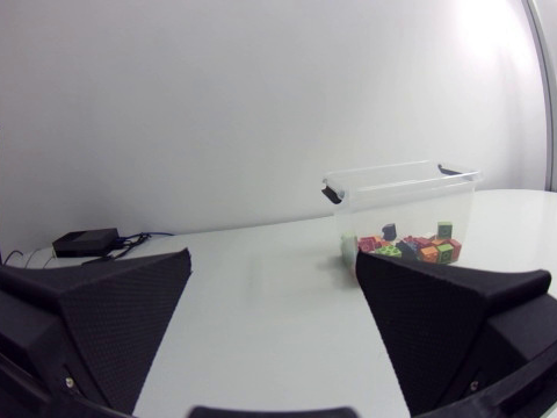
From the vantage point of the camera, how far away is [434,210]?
38.7cm

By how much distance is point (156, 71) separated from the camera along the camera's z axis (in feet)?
2.23

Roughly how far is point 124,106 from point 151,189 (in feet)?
0.97

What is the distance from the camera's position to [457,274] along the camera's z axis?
5.7 centimetres

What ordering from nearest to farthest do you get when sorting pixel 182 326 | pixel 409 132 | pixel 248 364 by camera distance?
pixel 248 364 → pixel 182 326 → pixel 409 132

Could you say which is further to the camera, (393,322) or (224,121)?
(224,121)

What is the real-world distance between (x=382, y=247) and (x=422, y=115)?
0.60 meters

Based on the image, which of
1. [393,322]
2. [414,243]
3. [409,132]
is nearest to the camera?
[393,322]

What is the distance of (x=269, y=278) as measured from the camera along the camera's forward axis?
1.658ft

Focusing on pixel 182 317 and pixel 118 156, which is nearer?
pixel 182 317

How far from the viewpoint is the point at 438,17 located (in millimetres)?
649

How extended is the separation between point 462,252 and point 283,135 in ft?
1.89

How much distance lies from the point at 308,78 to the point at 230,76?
0.23 m

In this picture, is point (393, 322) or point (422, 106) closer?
point (393, 322)

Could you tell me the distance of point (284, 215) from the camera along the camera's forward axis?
0.82 metres

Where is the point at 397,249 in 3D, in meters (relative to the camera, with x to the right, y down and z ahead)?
(0.202, 0.070, 0.412)

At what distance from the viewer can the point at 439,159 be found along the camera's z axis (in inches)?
31.42

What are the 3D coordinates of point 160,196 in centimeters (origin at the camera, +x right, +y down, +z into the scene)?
(-38.1, -3.5, 79.1)

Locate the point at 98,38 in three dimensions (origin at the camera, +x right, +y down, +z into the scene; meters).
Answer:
(-0.641, -0.589, 0.620)

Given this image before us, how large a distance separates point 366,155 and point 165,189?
64.8 cm

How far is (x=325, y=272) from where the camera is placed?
0.50 meters

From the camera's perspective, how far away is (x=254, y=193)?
2.629 ft

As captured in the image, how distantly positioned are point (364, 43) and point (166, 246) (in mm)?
878
